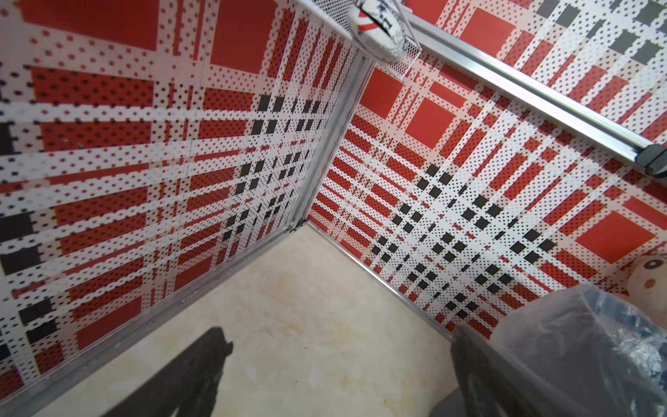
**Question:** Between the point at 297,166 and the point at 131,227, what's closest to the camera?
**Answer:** The point at 131,227.

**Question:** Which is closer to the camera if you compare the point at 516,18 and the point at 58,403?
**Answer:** The point at 58,403.

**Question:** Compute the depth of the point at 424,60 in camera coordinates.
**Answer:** Roughly 43.6 cm.

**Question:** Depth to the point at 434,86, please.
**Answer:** Roughly 44.2 cm.

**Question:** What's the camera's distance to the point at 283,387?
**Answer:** Roughly 32.0 cm.

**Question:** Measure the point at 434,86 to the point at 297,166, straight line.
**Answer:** Roughly 30.7 cm.

